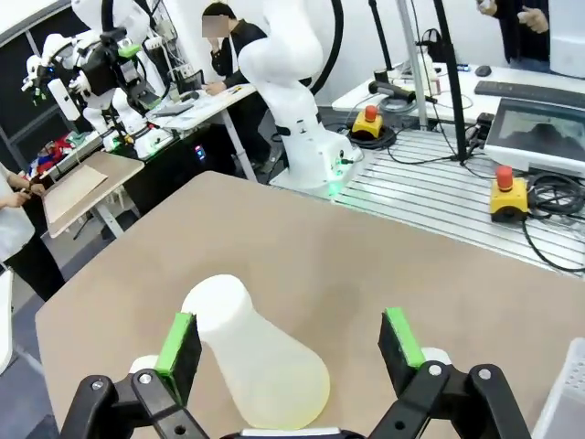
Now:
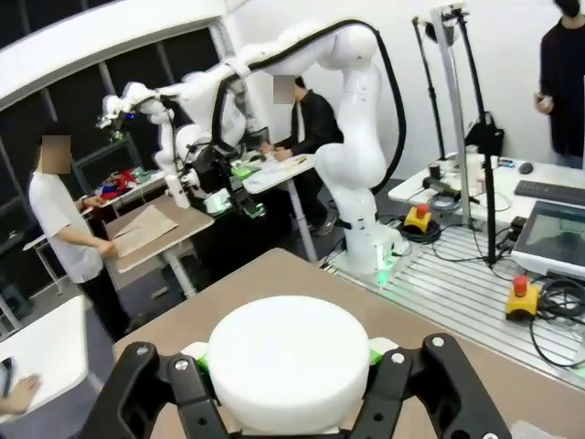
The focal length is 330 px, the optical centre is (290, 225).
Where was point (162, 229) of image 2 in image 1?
[92, 184]
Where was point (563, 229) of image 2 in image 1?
[536, 122]
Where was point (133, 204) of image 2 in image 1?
[70, 169]
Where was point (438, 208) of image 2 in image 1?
[390, 110]
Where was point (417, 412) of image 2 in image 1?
hidden
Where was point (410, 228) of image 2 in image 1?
[360, 134]
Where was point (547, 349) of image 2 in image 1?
[550, 253]
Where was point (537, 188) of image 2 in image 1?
[500, 87]
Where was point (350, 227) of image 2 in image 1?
[288, 132]
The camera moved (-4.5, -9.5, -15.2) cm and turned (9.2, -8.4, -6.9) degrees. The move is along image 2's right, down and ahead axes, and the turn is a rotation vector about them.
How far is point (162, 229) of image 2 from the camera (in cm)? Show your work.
Same point in image 1: (92, 184)
Lens distortion: too large to triangulate
Depth by eye ≈ 192.0 cm
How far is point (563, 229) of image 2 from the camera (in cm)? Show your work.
Same point in image 1: (536, 122)
Lens distortion: too large to triangulate
Depth by eye ≈ 75.9 cm
